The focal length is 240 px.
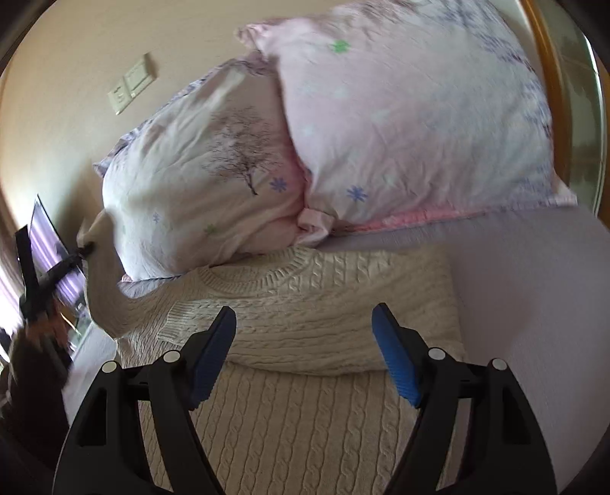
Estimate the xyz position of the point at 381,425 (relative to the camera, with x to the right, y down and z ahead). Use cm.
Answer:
(6.2, 13.7, 13.4)

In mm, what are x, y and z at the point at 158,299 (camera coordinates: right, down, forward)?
(-277, 99, 383)

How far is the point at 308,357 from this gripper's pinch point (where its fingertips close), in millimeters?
103

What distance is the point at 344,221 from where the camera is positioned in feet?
1.077

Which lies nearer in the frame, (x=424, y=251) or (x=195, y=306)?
(x=424, y=251)

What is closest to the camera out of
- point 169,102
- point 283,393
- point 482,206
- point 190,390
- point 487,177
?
point 190,390

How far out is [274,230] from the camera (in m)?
0.353

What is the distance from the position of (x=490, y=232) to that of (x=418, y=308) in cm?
16.2

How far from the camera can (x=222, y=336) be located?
92 mm

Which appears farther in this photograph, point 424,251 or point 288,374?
point 424,251

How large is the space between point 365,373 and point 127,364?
0.361 m

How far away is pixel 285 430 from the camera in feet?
0.496

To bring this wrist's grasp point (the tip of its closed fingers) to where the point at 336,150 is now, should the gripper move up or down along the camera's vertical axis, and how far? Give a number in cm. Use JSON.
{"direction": "up", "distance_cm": 15.6}

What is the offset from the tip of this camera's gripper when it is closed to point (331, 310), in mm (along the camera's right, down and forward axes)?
(30, 30, 112)

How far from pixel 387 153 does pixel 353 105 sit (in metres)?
0.069

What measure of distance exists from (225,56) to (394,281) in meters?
0.488

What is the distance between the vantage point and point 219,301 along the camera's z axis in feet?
1.050

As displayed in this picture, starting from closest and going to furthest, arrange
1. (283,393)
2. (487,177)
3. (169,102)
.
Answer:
(283,393), (487,177), (169,102)

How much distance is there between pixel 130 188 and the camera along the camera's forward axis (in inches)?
14.02

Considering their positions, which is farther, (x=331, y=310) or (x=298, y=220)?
(x=298, y=220)

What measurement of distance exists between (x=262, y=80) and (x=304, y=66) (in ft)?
0.274

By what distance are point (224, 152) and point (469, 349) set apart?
15.07 inches

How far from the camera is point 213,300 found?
0.325 m

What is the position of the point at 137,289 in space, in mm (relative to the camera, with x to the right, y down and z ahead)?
(-403, 102, 464)

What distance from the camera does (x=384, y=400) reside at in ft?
0.497

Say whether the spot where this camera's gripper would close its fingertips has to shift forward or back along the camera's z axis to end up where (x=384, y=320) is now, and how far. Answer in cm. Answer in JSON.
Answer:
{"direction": "back", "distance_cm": 3.3}

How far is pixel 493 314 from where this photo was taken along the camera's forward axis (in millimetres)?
163
